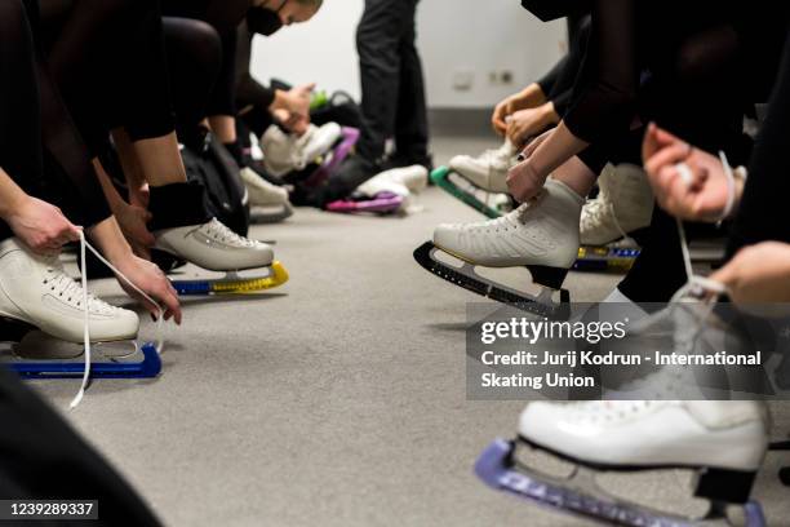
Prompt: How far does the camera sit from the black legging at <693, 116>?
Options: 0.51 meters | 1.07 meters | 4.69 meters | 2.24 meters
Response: 2.24 meters

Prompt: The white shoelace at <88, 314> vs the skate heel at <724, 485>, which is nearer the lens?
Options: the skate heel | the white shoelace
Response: the skate heel

